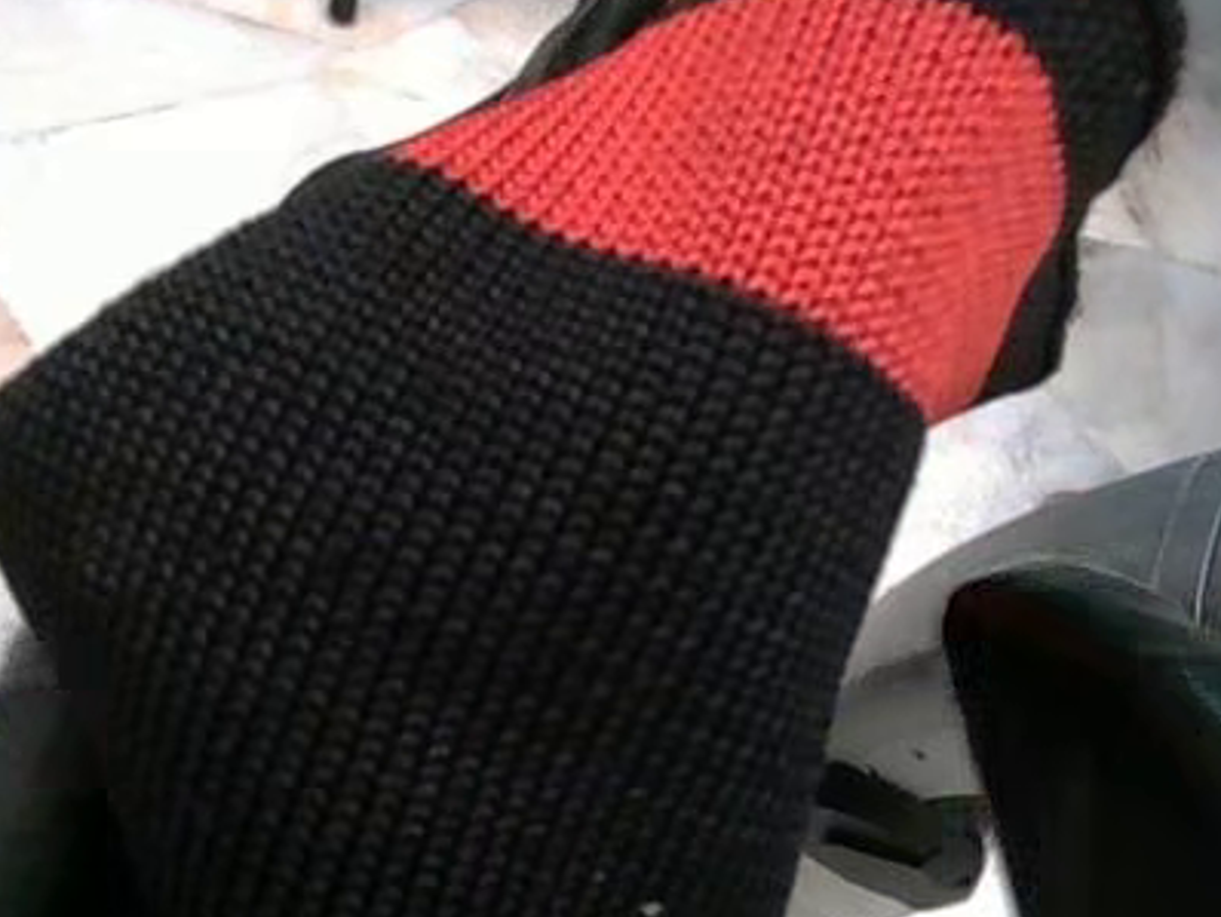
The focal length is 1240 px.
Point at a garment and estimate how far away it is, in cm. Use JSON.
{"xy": [443, 535], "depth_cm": 5.9}
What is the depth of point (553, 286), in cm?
6.3
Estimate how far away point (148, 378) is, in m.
0.06
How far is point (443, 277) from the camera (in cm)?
6.3
